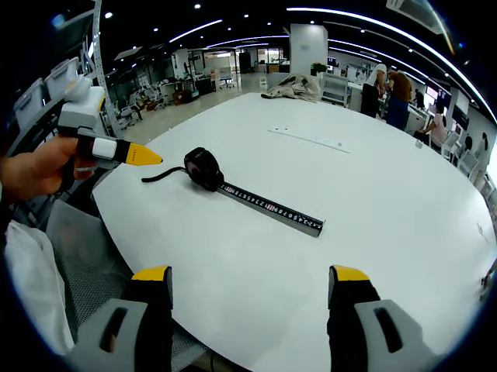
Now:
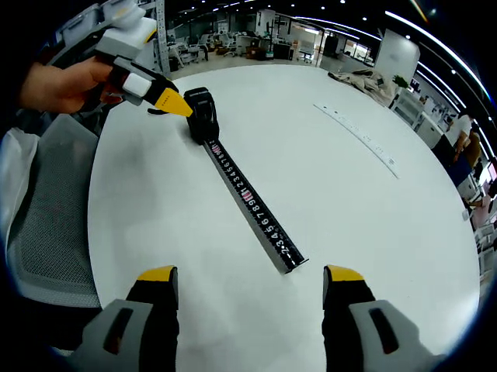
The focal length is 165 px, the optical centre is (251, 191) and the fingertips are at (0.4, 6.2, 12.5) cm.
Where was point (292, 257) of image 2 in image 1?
[316, 224]
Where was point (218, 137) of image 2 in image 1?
[224, 180]
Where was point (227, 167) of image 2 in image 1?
[246, 197]
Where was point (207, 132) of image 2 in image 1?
[215, 180]
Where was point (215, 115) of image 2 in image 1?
[218, 168]
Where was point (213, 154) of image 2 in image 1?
[230, 193]
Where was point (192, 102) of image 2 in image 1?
[199, 162]
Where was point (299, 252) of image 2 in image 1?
[318, 220]
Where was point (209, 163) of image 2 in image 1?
[231, 201]
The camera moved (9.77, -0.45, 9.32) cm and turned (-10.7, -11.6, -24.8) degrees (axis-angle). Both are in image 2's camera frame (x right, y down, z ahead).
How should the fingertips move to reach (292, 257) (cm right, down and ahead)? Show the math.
Same point in image 1: (316, 224)
Lens distortion: small
With the camera's turn undone = (316, 224) rotated by (10.7, 11.6, 24.8) degrees = (339, 228)
Disparity in x = 339 - 292 = 47 px
Pixels from centre = 339 - 251 = 88 px
Depth = (focal length · move right - pixels from centre · move ahead) / disparity = (165 · 9.77 - 88 · 9.32) / 47 = (1612.05 - 820.16) / 47 = 791.89 / 47 = 16.8 cm
Right of the camera ≈ 4.6 cm
Down from the camera ≈ 7.3 cm
Offset = (right, down, depth) - fingertips = (4.6, 7.3, 16.8) - (0.4, 6.2, 12.5) = (4.2, 1.1, 4.3) cm
Between the fingers? no
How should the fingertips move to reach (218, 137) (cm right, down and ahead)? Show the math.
Same point in image 1: (224, 180)
Lens distortion: small
With the camera's turn undone = (224, 180) rotated by (10.7, 11.6, 24.8) degrees = (270, 146)
Disparity in x = 270 - 218 = 52 px
Pixels from centre = 270 - 251 = 19 px
Depth = (focal length · move right - pixels from centre · move ahead) / disparity = (165 · 9.77 - 19 · 9.32) / 52 = (1612.05 - 177.08) / 52 = 1434.97 / 52 = 27.6 cm
Right of the camera ≈ -5.7 cm
Down from the camera ≈ -9.5 cm
Offset = (right, down, depth) - fingertips = (-5.7, -9.5, 27.6) - (0.4, 6.2, 12.5) = (-6.1, -15.7, 15.1) cm
Between the fingers? no
